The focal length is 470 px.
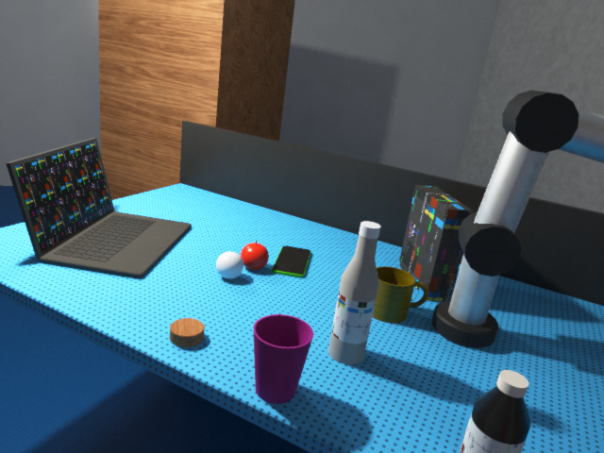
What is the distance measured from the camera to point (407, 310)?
90.4 cm

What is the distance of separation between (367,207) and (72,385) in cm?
127.5

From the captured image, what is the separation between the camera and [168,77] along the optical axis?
1.76 m

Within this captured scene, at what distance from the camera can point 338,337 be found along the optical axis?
2.454 feet

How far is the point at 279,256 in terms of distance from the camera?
43.50 inches

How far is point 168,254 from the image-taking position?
1055mm

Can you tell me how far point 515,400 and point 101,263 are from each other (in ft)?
2.56

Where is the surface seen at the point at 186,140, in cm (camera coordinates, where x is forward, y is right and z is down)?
(154.7, -38.3, -28.6)

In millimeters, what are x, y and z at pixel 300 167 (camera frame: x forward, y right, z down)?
(1379, -4, -174)

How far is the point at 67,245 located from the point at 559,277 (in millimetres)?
1136

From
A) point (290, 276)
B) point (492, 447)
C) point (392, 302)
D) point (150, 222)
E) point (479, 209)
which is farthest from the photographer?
point (150, 222)

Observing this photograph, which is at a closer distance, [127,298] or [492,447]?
[492,447]

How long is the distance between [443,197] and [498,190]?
231 mm

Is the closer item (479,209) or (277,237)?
(479,209)

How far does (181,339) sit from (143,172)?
1.35 m

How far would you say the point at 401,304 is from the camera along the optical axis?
0.89 metres

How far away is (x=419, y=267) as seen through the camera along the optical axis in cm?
104.6

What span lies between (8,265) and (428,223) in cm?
85.9

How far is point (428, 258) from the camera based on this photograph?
3.290 feet

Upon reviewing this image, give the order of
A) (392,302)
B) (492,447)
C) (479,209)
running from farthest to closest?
(392,302)
(479,209)
(492,447)

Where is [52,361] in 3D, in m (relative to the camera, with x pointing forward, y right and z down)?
(1.822, -0.973, 0.528)

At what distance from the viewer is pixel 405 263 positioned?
1126mm
